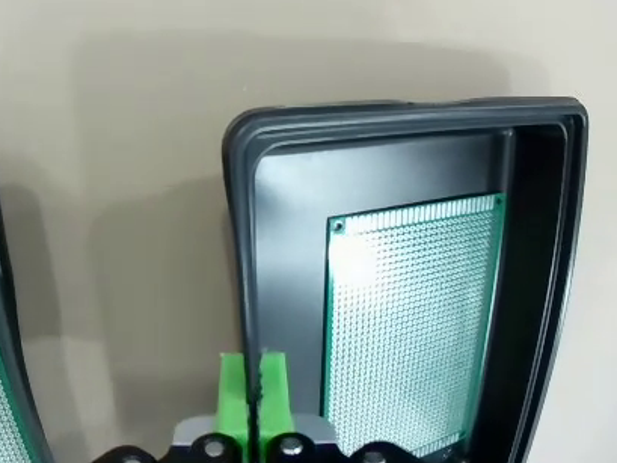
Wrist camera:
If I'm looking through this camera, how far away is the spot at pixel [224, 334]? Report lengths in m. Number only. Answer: 0.180
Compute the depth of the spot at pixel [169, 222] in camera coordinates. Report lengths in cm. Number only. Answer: 16.2
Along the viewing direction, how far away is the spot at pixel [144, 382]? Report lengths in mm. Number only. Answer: 175
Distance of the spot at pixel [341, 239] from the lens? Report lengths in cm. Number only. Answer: 16.0
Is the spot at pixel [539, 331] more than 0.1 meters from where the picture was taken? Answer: Yes.
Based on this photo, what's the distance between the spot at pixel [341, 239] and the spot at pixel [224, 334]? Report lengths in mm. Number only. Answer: 54
